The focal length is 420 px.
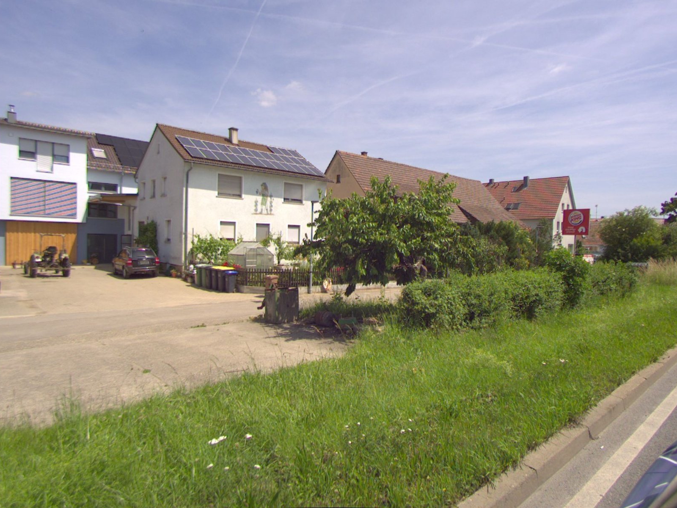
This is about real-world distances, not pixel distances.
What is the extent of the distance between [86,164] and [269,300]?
2692cm

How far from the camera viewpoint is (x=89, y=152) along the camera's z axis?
1288 inches

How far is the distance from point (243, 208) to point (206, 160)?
3.64 metres

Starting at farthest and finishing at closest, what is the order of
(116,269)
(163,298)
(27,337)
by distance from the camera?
(116,269)
(163,298)
(27,337)

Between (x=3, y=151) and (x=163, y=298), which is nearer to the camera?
(x=163, y=298)

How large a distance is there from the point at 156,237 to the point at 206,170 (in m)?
5.97

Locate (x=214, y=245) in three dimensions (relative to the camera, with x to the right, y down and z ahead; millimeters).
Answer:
(-7164, -493, 24127)

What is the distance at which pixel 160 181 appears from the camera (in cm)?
2664

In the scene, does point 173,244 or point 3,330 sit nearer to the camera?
point 3,330

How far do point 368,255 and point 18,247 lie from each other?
29.7 meters

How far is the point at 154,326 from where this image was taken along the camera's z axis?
11.0m

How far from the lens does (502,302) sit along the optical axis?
31.3ft

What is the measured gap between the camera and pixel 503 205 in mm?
52403

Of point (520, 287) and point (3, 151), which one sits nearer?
point (520, 287)

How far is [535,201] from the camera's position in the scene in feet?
195

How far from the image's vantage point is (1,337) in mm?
9576

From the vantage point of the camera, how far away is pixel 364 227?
31.0 ft

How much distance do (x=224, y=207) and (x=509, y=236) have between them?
2065 centimetres

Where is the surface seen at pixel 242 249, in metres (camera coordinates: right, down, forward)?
(-5.21, -0.25, 22.77)

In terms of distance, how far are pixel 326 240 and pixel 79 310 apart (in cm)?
940

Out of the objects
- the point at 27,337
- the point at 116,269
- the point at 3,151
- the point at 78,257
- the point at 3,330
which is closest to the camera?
the point at 27,337

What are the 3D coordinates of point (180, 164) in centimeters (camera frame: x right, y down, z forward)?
(-913, -499, 2418)

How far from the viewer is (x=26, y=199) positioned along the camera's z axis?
94.0 feet
